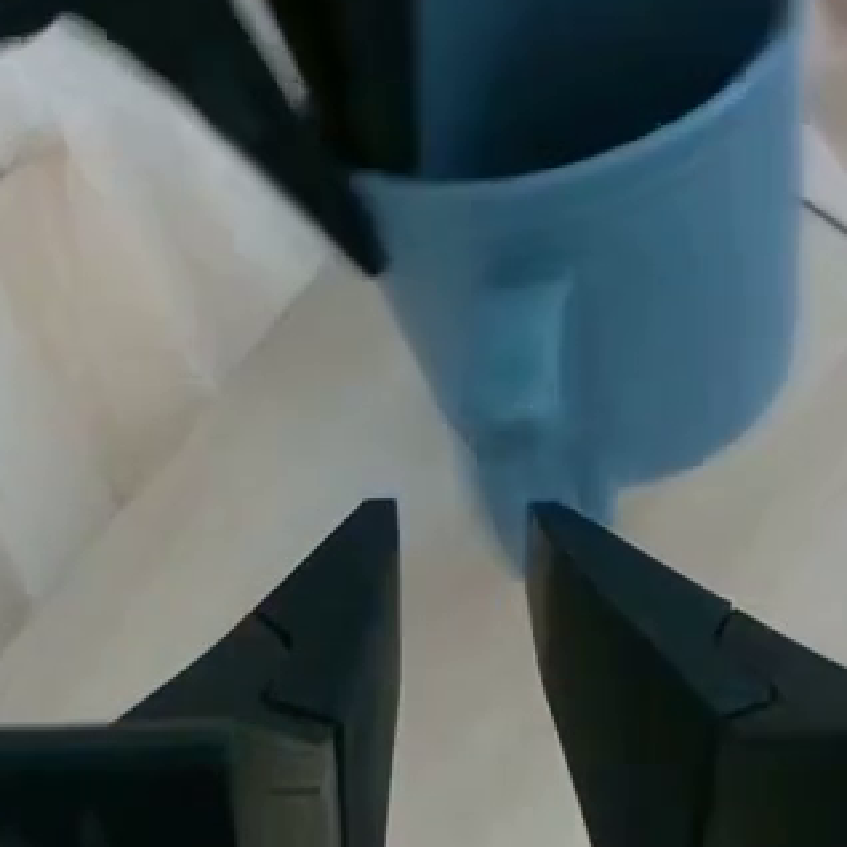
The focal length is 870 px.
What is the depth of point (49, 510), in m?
0.31
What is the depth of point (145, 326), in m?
0.31
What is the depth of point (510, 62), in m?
0.18
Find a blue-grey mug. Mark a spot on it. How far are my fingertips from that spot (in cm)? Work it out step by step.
Where the fingertips would meet: at (485, 535), depth: about 10.9 cm
Blue-grey mug: at (592, 222), depth: about 12.4 cm
Ahead = object depth - fingertip depth = 12.4 - 10.9 = 1.5 cm
Right of the fingertips: about 1.7 cm
Down from the fingertips: about -4.2 cm
Distance = sqrt(ahead^2 + right^2 + down^2) = sqrt(1.5^2 + 1.7^2 + (-4.2)^2) = 4.8 cm
